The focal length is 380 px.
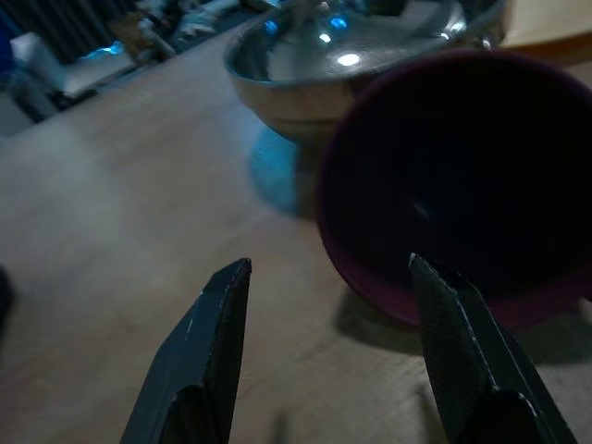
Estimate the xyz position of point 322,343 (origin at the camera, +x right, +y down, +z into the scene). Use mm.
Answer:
(9, 48, 148)

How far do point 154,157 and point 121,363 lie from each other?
0.600 feet

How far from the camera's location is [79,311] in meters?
0.203

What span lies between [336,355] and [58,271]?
0.615ft

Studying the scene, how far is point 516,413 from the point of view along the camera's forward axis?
64 mm

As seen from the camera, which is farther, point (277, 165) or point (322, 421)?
point (277, 165)

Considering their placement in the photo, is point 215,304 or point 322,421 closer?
point 215,304

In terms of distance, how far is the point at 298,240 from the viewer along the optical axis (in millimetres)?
194

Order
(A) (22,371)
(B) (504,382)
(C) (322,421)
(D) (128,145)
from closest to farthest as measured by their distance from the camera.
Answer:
(B) (504,382)
(C) (322,421)
(A) (22,371)
(D) (128,145)

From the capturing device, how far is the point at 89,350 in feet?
0.601

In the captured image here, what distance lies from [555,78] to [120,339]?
0.661 ft

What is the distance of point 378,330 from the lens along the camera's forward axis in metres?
0.147

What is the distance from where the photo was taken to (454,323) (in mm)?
76

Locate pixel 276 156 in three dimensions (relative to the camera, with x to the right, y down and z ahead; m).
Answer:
(-0.016, -0.044, 0.257)

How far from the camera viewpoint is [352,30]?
0.254 m

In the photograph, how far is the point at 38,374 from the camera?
180 mm

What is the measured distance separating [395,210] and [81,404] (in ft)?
0.528
